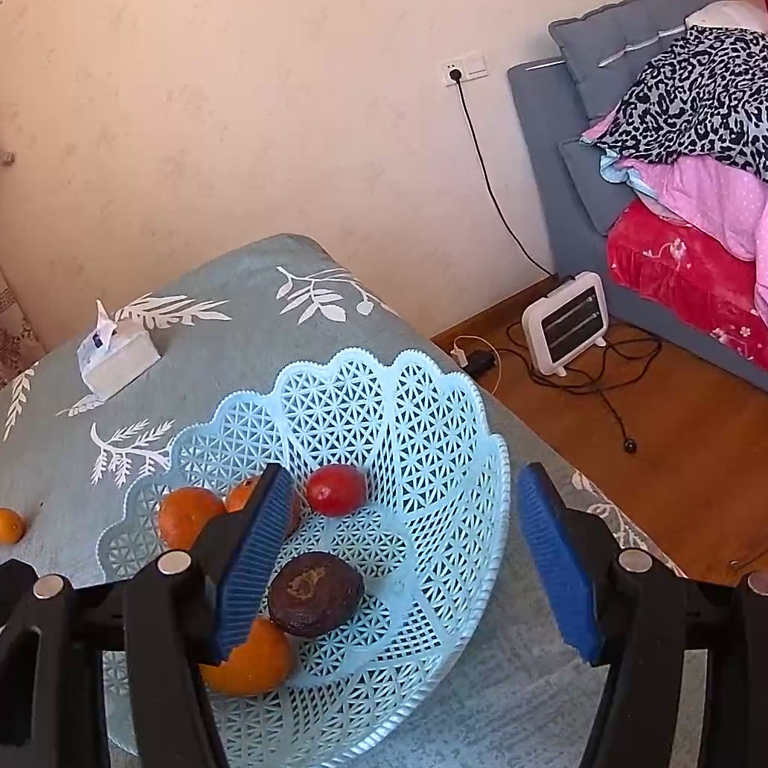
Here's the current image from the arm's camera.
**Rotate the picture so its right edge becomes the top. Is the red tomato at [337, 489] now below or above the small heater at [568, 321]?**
below

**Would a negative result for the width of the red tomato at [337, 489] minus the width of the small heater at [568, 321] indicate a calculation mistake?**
no

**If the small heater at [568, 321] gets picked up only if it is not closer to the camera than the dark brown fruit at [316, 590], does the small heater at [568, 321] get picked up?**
yes

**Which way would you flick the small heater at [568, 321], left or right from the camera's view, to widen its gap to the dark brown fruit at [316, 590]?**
right

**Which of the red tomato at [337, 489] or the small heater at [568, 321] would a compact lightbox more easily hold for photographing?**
the red tomato

